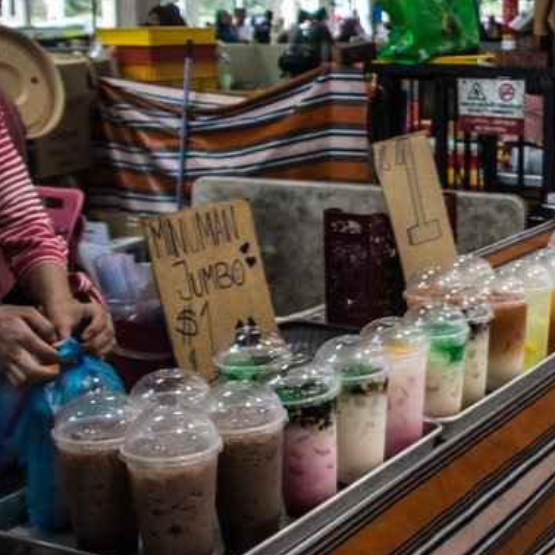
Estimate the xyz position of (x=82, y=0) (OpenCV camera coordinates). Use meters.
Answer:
(-4.09, -5.83, 24.05)

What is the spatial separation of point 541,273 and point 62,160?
4713 mm

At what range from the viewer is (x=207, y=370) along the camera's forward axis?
2.04 meters

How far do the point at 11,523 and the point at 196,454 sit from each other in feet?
1.17

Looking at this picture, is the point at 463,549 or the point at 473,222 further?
the point at 473,222

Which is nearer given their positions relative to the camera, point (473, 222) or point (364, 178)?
point (473, 222)

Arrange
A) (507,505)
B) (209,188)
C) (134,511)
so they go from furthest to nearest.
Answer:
(209,188) > (507,505) > (134,511)

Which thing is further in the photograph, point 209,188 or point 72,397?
point 209,188

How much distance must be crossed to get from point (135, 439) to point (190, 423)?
0.23 feet

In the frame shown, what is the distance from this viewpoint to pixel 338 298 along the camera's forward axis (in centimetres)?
265

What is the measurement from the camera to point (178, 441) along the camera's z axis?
144cm

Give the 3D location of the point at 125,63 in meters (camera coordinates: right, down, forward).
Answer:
(-0.98, -1.38, 7.38)

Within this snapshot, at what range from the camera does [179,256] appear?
6.61ft

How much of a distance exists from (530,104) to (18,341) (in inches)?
131

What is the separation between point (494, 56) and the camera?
14.7 feet

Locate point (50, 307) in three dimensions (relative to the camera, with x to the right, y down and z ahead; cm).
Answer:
(-38, 5, 193)

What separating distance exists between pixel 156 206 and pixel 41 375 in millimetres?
5160

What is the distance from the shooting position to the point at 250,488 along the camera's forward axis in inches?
60.1

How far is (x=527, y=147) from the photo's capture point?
4985 millimetres

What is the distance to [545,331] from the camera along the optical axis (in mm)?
2426

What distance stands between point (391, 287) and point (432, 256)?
0.16 metres

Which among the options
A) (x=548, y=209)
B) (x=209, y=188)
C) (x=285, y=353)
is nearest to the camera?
(x=285, y=353)

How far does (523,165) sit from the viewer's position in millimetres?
4612
